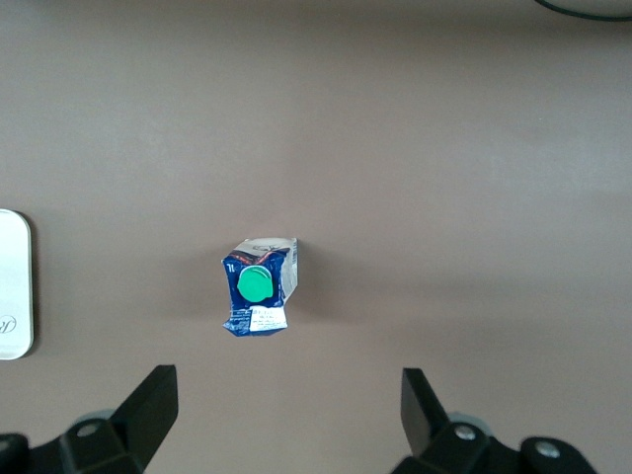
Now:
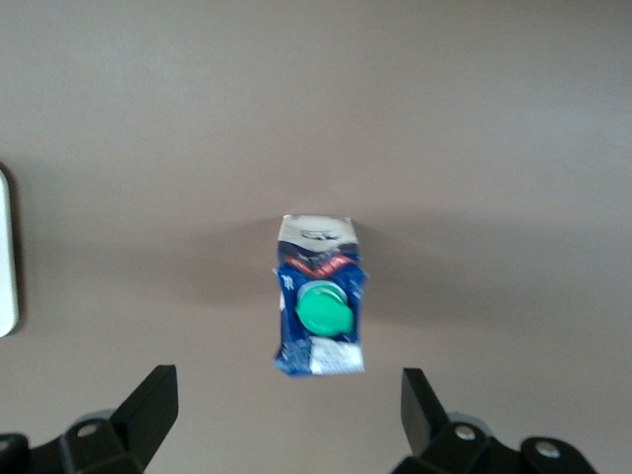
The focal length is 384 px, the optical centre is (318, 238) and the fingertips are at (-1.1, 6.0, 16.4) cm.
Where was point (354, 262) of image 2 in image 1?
[279, 253]
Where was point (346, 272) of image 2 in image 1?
[272, 258]
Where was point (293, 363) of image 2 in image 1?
[238, 325]
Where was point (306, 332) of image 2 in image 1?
[246, 303]
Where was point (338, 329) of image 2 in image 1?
[265, 296]
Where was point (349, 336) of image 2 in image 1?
[275, 302]
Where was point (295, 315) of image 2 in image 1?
[237, 290]
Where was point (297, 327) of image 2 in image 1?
[240, 300]
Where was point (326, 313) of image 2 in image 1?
[256, 285]
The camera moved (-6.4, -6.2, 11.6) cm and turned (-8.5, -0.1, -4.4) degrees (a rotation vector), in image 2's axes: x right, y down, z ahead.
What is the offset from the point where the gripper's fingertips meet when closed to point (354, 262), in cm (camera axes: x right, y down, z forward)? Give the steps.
In image 1: (279, 253)
Lens distortion: small
With the camera's turn undone = (279, 253) rotated by (8.5, 0.1, 4.4) degrees = (281, 193)
Disparity in x = 281 − 354 = -73 px
Pixels from centre = 281 − 318 = -37 px
Depth = (focal length × move right − pixels from centre × move ahead) ÷ disparity = (384 × (-6.4) − (-37) × 11.6) ÷ (-73) = (-2457.6 − (-429.2)) ÷ (-73) = -2028.4 ÷ (-73) = 27.8 cm
Right of the camera = (x − centre x) × depth ÷ focal length = (354 − 318) × 27.8 ÷ 384 = 2.6 cm
Down from the camera = (y − centre y) × depth ÷ focal length = (262 − 238) × 27.8 ÷ 384 = 1.7 cm
From the fingertips = (right, down, depth) − fingertips = (2.6, 1.7, 27.8) − (-1.1, 6.0, 16.4) = (3.7, -4.3, 11.4) cm
Is that point where the fingertips would close? no
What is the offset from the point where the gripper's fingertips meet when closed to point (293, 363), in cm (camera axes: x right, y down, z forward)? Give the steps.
In image 1: (238, 325)
Lens distortion: small
With the camera's turn undone = (238, 325) rotated by (8.5, 0.1, 4.4) degrees = (236, 260)
Disparity in y = 260 − 363 = -103 px
Pixels from centre = 260 − 238 = 22 px
Depth = (focal length × move down − pixels from centre × move ahead) ÷ disparity = (384 × (-6.2) − 22 × 11.6) ÷ (-103) = (-2380.8 − 255.2) ÷ (-103) = -2636 ÷ (-103) = 25.6 cm
Right of the camera = (x − centre x) × depth ÷ focal length = (293 − 318) × 25.6 ÷ 384 = -1.7 cm
Down from the camera = (y − centre y) × depth ÷ focal length = (363 − 238) × 25.6 ÷ 384 = 8.3 cm
From the fingertips = (right, down, depth) − fingertips = (-1.7, 8.3, 25.6) − (-1.1, 6.0, 16.4) = (-0.6, 2.3, 9.2) cm
Is that point where the fingertips would close? no
